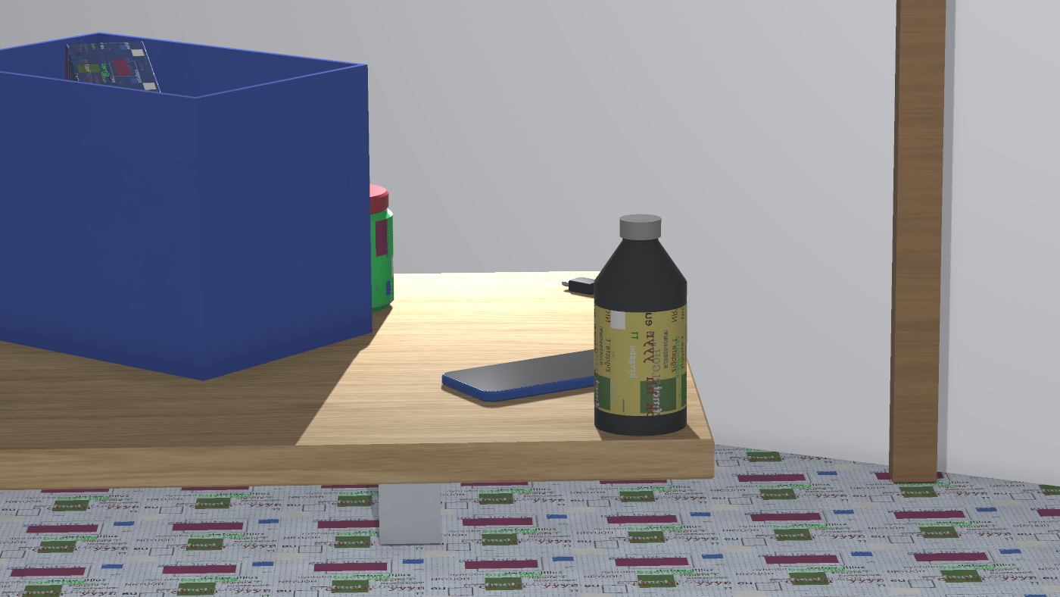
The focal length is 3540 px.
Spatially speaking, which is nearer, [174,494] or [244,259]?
[244,259]

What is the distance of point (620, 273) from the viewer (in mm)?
2545

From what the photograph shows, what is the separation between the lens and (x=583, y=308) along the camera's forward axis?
116.49 inches

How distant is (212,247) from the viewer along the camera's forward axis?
2.71 meters

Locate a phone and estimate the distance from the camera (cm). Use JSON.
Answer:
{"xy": [525, 377], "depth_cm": 269.7}

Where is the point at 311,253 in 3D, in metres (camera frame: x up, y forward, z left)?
(0.036, 2.808, 0.173)

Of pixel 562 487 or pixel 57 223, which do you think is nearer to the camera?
pixel 57 223

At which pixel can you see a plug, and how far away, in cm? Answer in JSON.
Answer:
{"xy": [580, 285], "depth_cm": 301.2}

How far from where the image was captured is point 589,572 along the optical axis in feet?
17.02

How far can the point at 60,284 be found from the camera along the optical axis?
2.81 m

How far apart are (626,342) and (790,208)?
10.527 ft

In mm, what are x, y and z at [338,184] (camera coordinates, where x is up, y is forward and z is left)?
(91, 2823, 152)

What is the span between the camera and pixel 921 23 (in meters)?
5.47

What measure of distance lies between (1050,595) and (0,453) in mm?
2785

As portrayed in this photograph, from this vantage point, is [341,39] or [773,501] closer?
[773,501]

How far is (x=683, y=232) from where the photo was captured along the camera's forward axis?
229.39 inches

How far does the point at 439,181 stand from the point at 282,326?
3232 mm

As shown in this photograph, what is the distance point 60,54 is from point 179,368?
0.37 m

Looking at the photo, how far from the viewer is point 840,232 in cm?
569.9
